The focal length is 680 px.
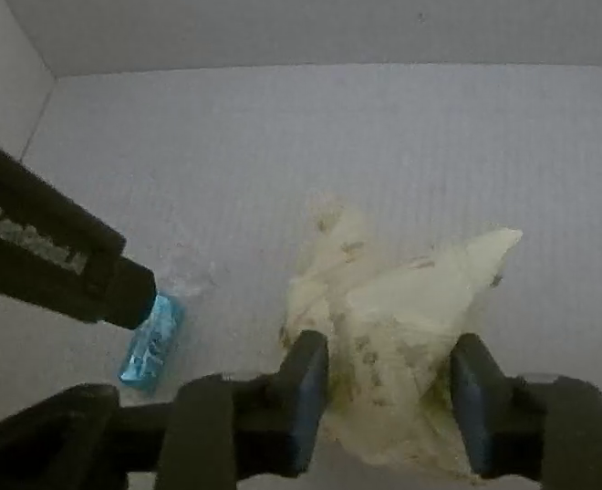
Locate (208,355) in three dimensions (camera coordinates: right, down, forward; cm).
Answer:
(-3.1, 3.7, 22.6)

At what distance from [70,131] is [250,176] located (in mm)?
95

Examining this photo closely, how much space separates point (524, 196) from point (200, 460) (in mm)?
178

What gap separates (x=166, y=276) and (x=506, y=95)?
0.14 m

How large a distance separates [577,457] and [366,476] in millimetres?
133

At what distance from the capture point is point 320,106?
0.26 metres

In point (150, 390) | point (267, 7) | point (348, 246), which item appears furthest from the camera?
point (267, 7)

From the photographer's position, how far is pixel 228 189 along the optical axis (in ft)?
0.84

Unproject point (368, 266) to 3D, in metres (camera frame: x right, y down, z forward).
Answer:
(0.015, 0.005, 0.150)

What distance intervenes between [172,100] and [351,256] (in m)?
0.16

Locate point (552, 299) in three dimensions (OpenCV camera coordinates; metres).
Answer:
(0.079, 0.018, 0.205)

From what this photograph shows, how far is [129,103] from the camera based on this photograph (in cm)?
28.9

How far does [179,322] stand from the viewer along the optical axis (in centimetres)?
23.3

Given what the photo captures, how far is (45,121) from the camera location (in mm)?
297

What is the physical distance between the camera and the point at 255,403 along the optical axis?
0.10 m

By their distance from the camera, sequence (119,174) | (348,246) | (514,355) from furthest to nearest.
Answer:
(119,174), (514,355), (348,246)

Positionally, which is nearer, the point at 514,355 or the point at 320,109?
the point at 514,355

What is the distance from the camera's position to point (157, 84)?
290 mm

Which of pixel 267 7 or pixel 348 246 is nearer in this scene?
pixel 348 246

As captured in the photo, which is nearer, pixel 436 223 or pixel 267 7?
pixel 436 223

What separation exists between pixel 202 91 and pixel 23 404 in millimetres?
146

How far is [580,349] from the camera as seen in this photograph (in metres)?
0.20

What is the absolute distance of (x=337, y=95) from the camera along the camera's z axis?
263 mm
